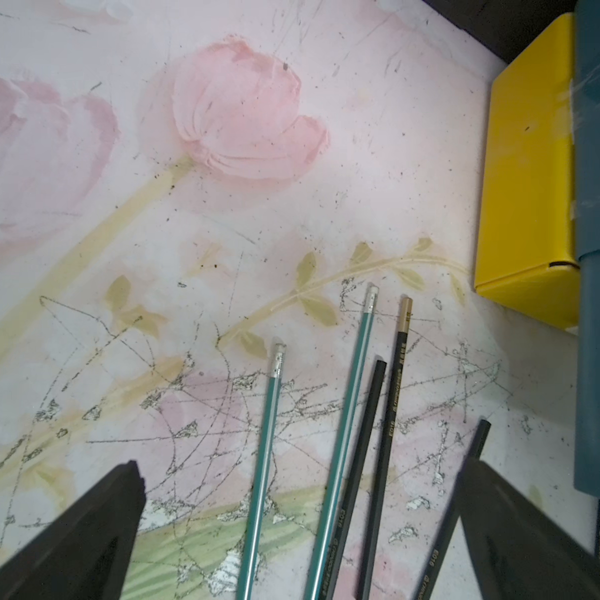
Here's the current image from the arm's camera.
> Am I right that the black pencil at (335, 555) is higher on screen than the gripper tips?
No.
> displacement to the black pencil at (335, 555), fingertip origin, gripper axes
2.0 centimeters to the right, 12.6 centimeters down and 4.7 centimeters forward, relative to the hand.
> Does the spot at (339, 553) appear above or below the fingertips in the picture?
The spot at (339, 553) appears below the fingertips in the picture.
